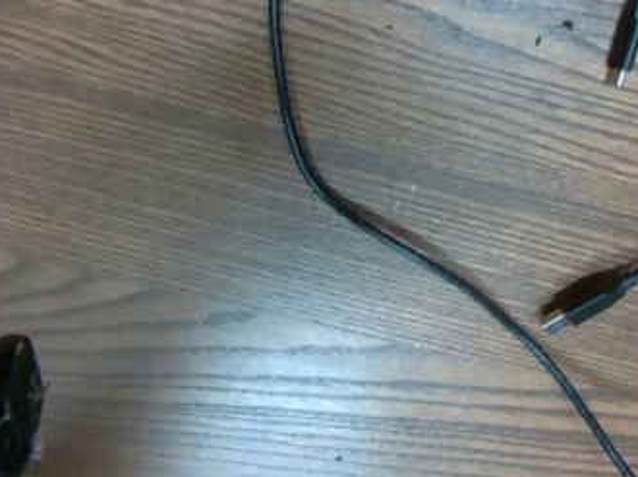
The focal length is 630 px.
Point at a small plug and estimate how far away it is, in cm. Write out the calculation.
Position in the image: (588, 298)
Edges: (543, 319), (625, 279)
Size in pixels = √((625 − 543)² + (319 − 279)²) = 91 px
Actual size ≈ 4.2 cm
Distance from the camera = focal length × actual size / size in pixels = 630 × 4.2 / 91 = 29.1 cm
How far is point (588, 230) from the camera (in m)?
0.293
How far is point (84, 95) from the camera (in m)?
0.286
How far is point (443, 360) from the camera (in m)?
0.311
